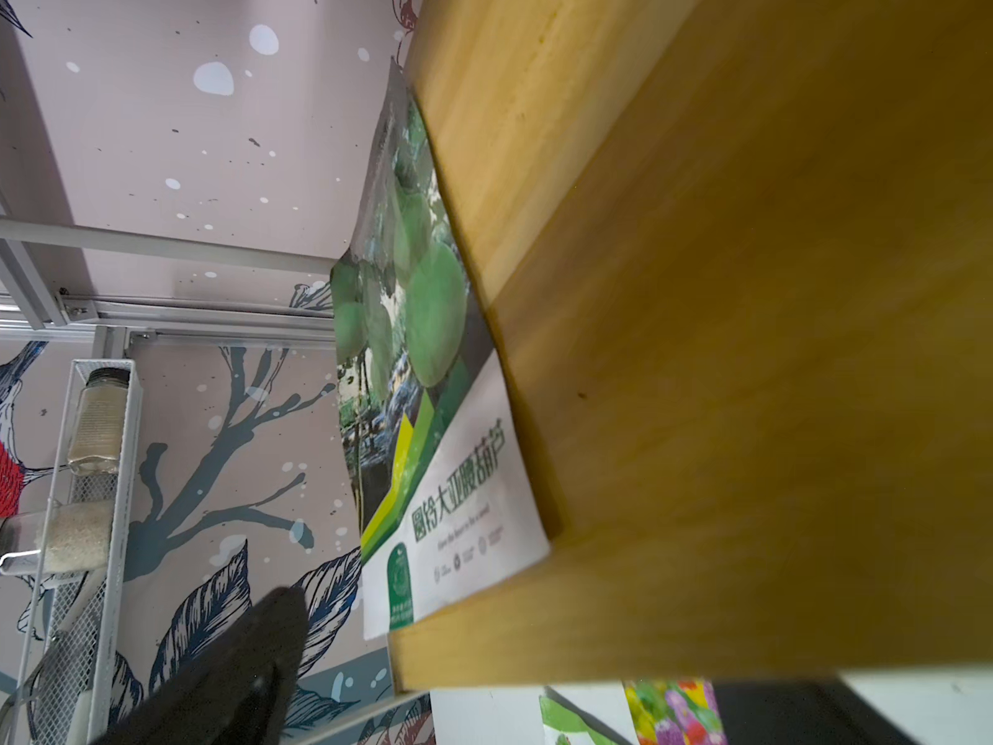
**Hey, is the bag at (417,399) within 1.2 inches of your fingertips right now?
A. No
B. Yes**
A. No

